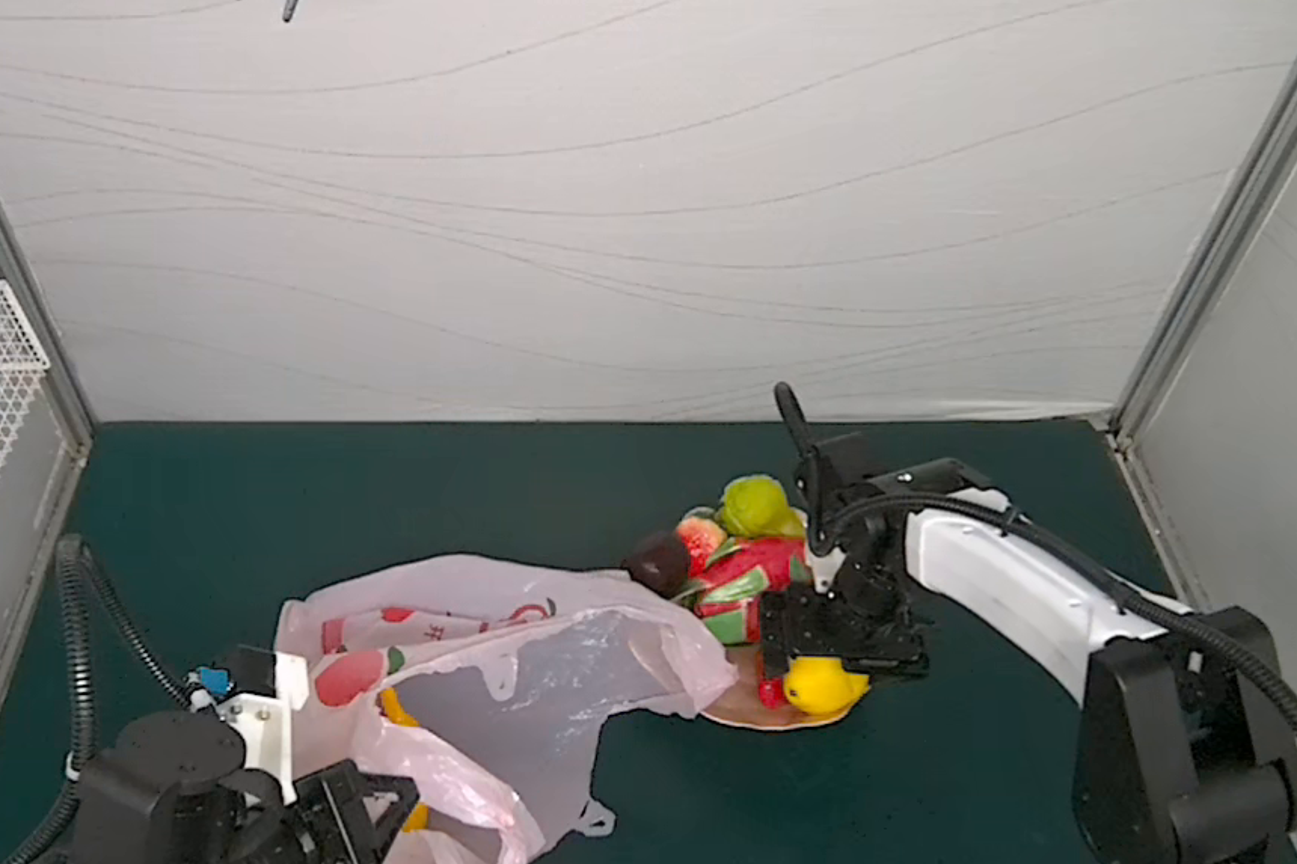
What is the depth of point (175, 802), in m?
0.481
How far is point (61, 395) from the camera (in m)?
1.208
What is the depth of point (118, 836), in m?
0.478
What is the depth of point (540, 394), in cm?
128.6
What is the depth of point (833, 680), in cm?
93.0
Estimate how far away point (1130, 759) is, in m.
0.534
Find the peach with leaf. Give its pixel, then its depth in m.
(700, 536), 1.023 m
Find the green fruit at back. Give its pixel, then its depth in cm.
(753, 508), 103.2 cm
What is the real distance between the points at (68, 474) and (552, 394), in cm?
55.9
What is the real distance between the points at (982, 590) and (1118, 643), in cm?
11.0
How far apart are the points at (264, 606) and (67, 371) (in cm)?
38.0
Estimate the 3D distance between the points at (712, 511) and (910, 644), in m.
0.244
